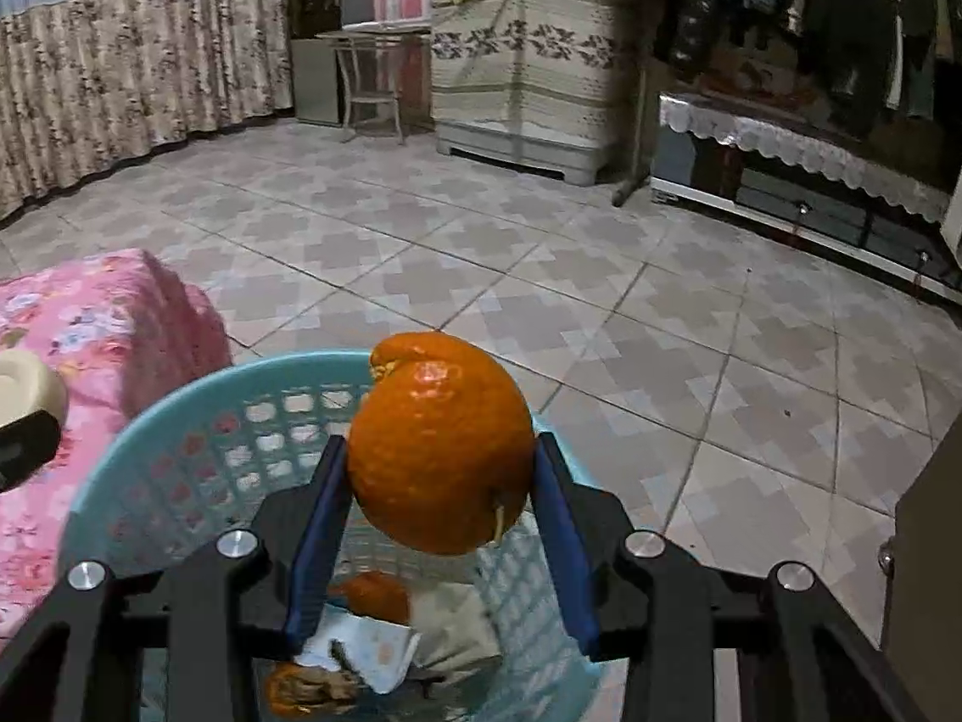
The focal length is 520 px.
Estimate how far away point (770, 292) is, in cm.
128.7
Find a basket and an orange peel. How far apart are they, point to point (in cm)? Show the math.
Basket: at (165, 457), depth ~ 24.7 cm
Orange peel: at (441, 440), depth ~ 10.1 cm
Offset in the image plane ~ 15.7 cm
Depth offset = 24.7 - 10.1 = 14.6 cm
Distance = sqrt(offset in the image plane**2 + depth offset**2) = sqrt(15.7**2 + 14.6**2) = 21.4 cm
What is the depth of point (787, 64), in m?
1.51
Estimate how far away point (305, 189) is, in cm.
188.4
